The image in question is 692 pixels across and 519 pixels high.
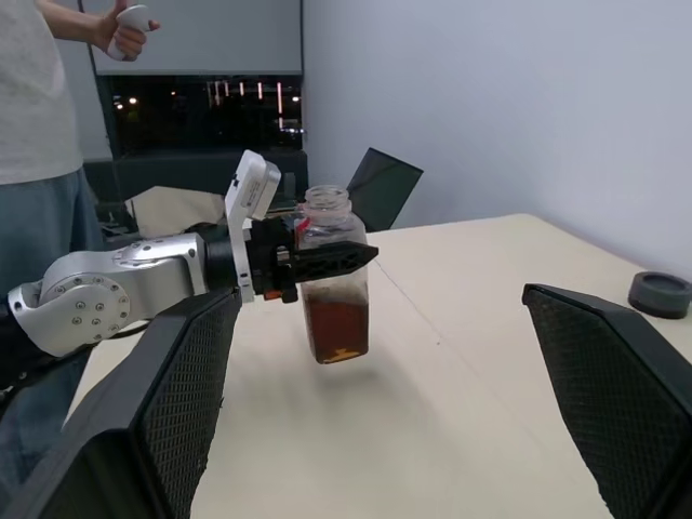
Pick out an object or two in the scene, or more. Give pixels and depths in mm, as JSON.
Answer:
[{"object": "person", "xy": [42, 109], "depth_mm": 721}]

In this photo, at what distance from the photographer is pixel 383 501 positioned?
30.1 centimetres

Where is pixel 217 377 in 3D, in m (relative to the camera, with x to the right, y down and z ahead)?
(-0.023, 0.023, 0.086)

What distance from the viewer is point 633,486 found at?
67mm

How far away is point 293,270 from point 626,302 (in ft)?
1.52

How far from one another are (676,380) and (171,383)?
0.07m

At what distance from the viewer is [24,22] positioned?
2.302 feet

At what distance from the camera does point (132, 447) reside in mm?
56

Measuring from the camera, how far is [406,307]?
52.0 centimetres

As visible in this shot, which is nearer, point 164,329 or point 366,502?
point 164,329

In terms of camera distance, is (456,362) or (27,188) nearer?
(456,362)

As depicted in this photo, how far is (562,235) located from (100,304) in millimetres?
704

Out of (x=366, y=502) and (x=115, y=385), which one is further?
(x=366, y=502)

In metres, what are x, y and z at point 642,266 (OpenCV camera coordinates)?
(0.457, 0.005, 0.624)

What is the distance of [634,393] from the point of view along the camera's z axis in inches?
2.61

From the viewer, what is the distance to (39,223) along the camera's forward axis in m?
0.73

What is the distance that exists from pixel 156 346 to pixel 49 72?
884 mm

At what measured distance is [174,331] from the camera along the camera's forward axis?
7.4 cm
